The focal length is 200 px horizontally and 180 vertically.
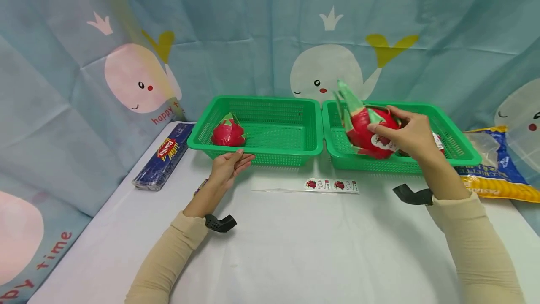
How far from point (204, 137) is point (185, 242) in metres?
0.305

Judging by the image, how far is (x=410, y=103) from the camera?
604 millimetres

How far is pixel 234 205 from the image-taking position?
48.6cm

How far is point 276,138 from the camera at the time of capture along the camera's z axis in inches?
25.46

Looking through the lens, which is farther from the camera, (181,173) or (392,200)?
(181,173)

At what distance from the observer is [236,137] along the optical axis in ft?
1.803

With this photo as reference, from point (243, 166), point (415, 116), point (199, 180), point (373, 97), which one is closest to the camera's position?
point (415, 116)

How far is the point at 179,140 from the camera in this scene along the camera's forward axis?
604 millimetres

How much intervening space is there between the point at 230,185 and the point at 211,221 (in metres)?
0.089

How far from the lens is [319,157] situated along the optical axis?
1.962 ft

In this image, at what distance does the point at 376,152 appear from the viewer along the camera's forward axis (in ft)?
1.273

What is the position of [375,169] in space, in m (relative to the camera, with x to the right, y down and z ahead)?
(0.284, 0.054, 0.554)

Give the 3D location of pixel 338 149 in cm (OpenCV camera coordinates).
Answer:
(15.9, -0.7, 49.3)

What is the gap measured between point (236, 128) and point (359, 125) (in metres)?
0.329

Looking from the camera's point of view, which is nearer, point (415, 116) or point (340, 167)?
point (415, 116)

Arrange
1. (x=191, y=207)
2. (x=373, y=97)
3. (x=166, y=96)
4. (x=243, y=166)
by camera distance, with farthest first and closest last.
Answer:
(x=166, y=96) → (x=373, y=97) → (x=243, y=166) → (x=191, y=207)

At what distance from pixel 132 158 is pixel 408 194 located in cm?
70.5

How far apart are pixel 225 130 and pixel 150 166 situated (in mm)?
229

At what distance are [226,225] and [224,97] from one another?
0.444 metres

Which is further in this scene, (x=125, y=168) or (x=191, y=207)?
(x=125, y=168)

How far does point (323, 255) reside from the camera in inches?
16.08

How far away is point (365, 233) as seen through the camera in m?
0.435

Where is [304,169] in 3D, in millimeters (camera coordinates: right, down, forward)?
(84, 55, 562)
